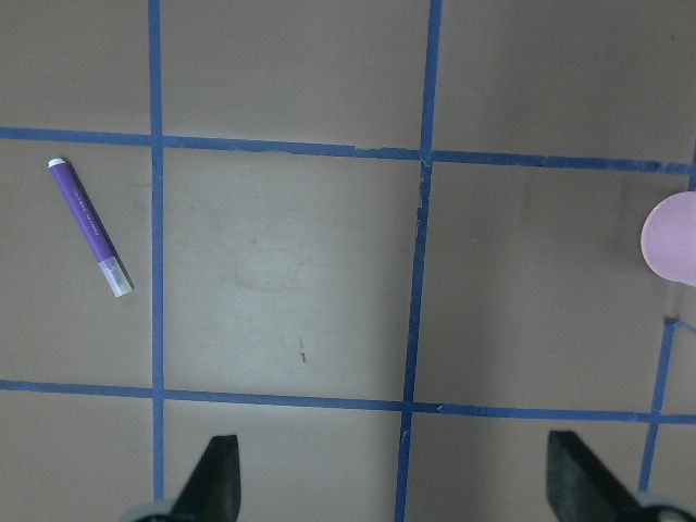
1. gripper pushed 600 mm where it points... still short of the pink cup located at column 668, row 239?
no
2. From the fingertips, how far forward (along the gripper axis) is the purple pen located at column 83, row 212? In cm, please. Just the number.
30.0
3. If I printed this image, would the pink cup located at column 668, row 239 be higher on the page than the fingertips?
yes
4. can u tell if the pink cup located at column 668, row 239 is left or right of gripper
right
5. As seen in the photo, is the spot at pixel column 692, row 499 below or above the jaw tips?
below
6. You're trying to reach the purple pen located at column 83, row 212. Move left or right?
left
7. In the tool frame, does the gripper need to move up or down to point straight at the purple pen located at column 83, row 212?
up
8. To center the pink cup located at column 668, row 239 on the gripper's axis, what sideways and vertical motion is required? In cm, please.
right by 25.2, up by 4.7
